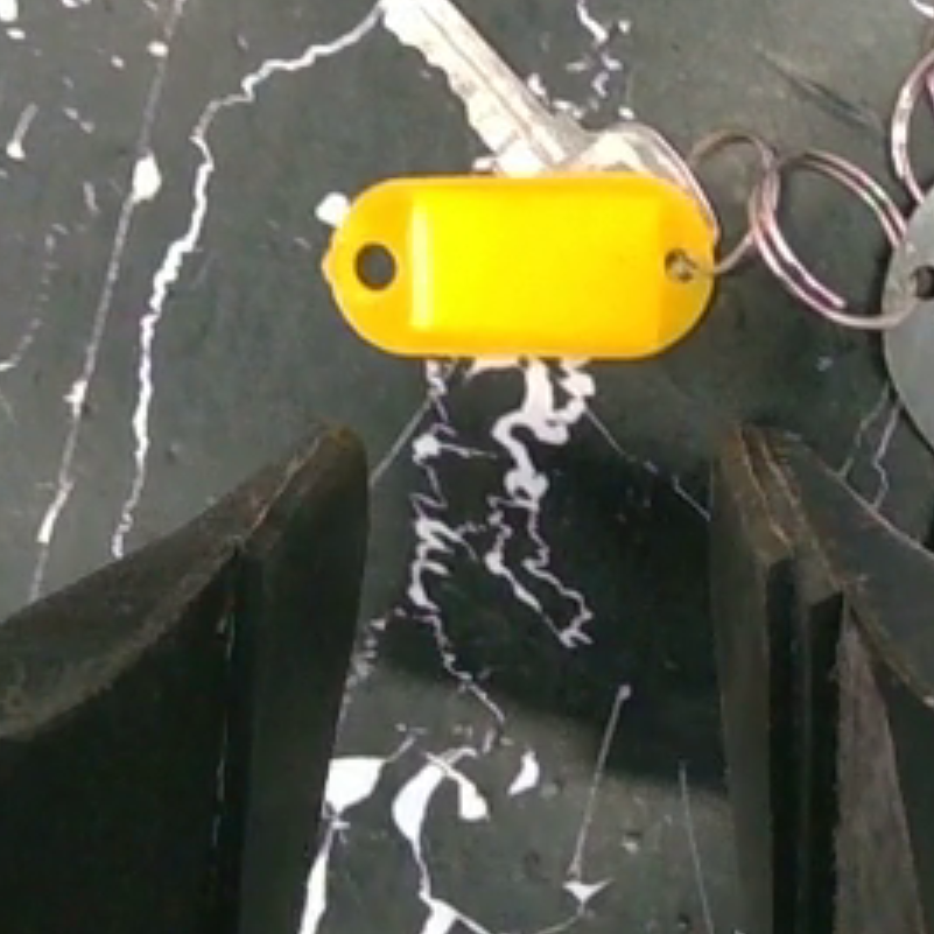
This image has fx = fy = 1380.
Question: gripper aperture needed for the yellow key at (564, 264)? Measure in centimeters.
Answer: 2.1 centimeters.

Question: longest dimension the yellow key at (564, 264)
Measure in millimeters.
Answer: 49 millimeters.

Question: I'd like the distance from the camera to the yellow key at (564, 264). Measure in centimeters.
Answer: 16.5 centimeters.

